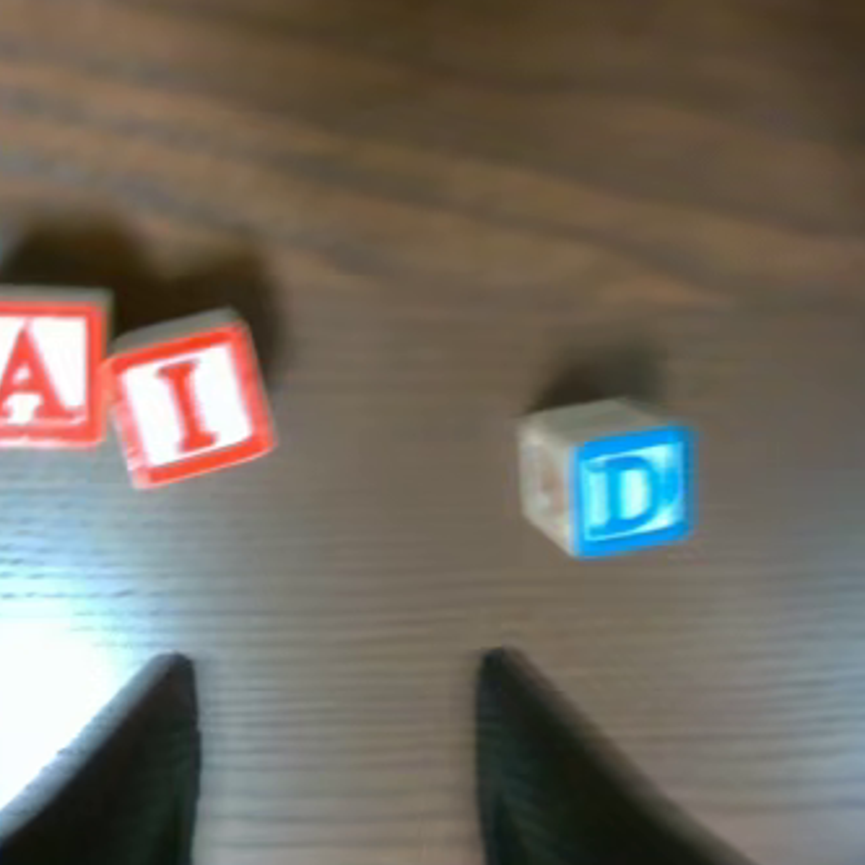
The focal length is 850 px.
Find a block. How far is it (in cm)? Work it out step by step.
Location: (603, 450)
Edge pixels: (523, 479), (692, 479)
Apparent span = 692 - 523 = 169 px
True span ≈ 4.2 cm
Distance = focal length × true span / apparent span = 850 × 4.2 / 169 = 21.1 cm
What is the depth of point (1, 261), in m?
0.195
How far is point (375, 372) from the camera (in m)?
0.218
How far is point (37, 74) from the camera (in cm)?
18.7
